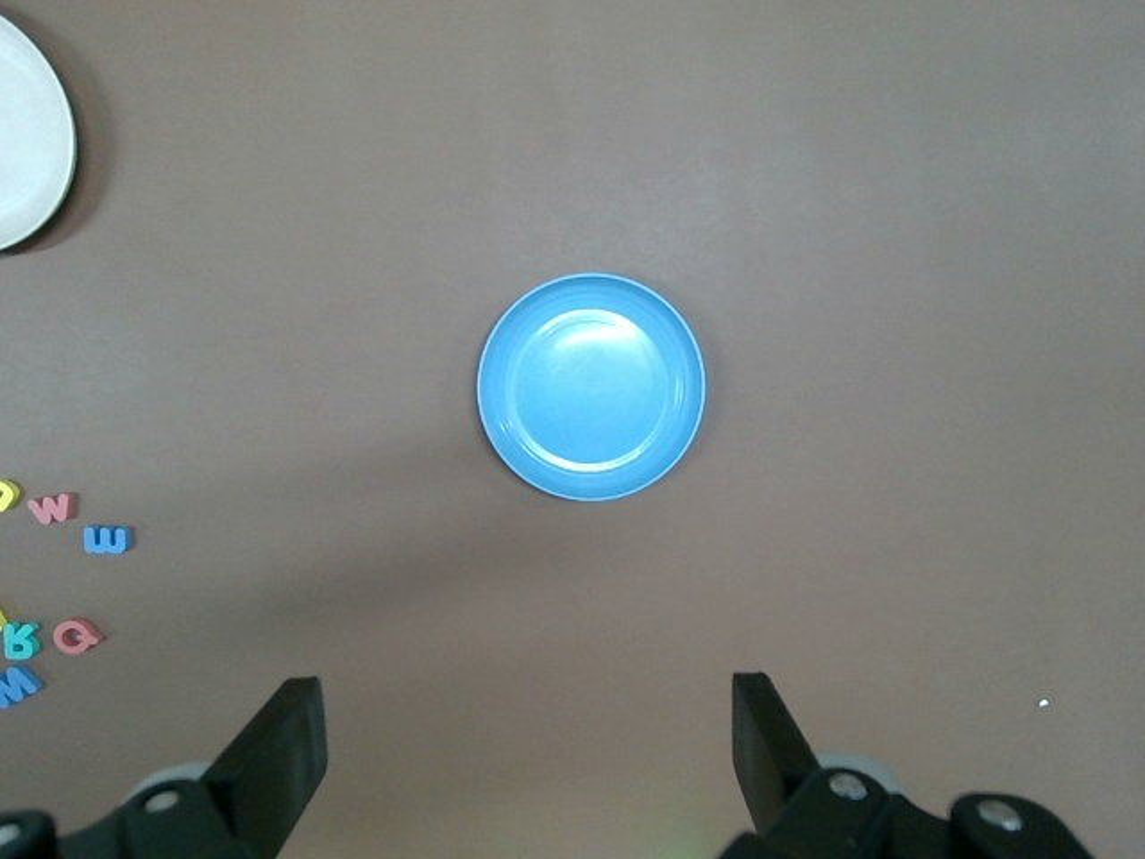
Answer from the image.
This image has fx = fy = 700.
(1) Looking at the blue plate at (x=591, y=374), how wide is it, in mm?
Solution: 195 mm, roughly.
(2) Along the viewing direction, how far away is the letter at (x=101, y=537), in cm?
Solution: Approximately 62 cm.
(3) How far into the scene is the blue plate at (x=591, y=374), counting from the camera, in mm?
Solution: I'd estimate 612 mm.
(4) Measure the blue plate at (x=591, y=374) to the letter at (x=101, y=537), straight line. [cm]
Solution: I'd say 46 cm.
